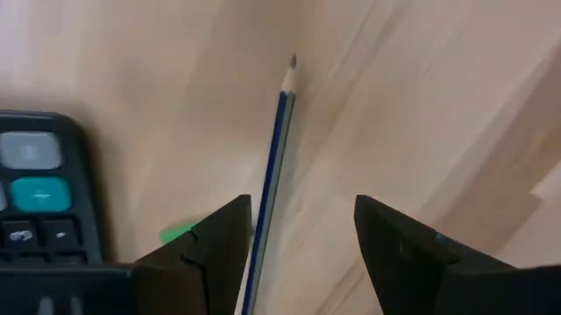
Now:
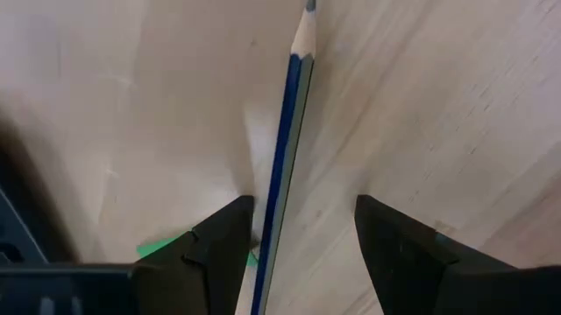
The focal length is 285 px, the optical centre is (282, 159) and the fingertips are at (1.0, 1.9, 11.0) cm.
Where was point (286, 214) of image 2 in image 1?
[274, 208]
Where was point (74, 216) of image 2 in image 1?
[121, 202]
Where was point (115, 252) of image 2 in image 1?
[144, 235]
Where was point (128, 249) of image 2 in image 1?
[154, 232]
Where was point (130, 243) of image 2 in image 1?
[156, 226]
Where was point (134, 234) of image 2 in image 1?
[161, 218]
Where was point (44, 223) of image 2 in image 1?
[97, 207]
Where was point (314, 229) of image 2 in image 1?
[300, 215]
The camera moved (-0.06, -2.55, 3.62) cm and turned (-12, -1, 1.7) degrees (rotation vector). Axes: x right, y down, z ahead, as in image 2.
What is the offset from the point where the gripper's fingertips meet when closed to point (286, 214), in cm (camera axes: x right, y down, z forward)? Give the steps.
Same point in image 1: (274, 208)
Lens distortion: small
Corrected for the turn = (274, 208) rotated by (12, 1, -1.7) degrees = (280, 148)
Shift in y = 148 - 214 = -66 px
Pixels from centre = 148 - 159 = -11 px
Depth = (focal length · move down - pixels from centre · move ahead) / shift = (285 · (-2.55) - (-11) · 3.62) / (-66) = (-726.75 - (-39.82)) / (-66) = -686.93 / (-66) = 10.4 cm
Right of the camera = (x - centre x) · depth / focal length = (286 - 282) · 10.4 / 285 = 0.1 cm
Down from the camera = (y - centre y) · depth / focal length = (214 - 159) · 10.4 / 285 = 2.0 cm
From the fingertips = (right, down, depth) - fingertips = (0.1, 2.0, 10.4) - (1.0, 1.9, 11.0) = (-0.9, 0.1, -0.6) cm
Between the fingers? yes
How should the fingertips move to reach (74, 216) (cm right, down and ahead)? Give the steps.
Same point in image 1: (121, 202)
Lens distortion: small
Corrected for the turn = (121, 202) rotated by (12, 1, -1.7) degrees = (130, 146)
Shift in y = 146 - 216 = -70 px
Pixels from centre = 146 - 159 = -13 px
Depth = (focal length · move down - pixels from centre · move ahead) / shift = (285 · (-2.55) - (-13) · 3.62) / (-70) = (-726.75 - (-47.06)) / (-70) = -679.69 / (-70) = 9.7 cm
Right of the camera = (x - centre x) · depth / focal length = (74 - 282) · 9.7 / 285 = -7.1 cm
Down from the camera = (y - centre y) · depth / focal length = (216 - 159) · 9.7 / 285 = 1.9 cm
From the fingertips = (right, down, depth) - fingertips = (-7.1, 1.9, 9.7) - (1.0, 1.9, 11.0) = (-8.1, 0.0, -1.3) cm
Between the fingers? no
